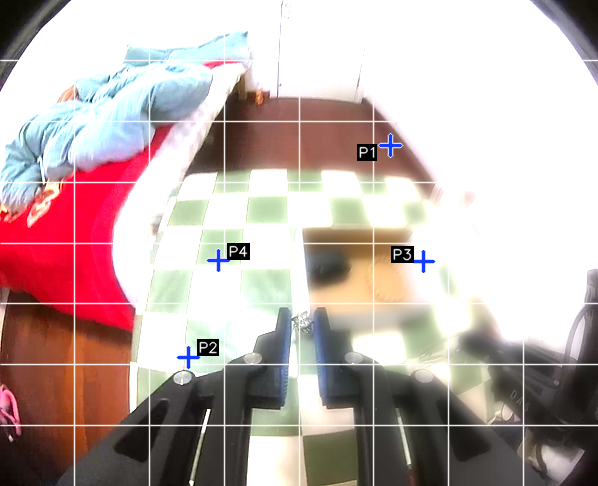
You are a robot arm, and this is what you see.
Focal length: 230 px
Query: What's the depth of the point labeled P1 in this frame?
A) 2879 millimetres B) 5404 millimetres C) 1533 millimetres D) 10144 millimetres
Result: C
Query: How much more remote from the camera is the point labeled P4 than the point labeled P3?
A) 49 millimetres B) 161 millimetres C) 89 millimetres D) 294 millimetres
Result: A
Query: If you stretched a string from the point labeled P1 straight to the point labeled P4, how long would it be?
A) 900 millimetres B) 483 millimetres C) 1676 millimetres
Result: C
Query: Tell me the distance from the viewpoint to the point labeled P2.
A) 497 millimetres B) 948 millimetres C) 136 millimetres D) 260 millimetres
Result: D
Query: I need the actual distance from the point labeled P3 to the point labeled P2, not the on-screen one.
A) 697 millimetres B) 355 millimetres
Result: B
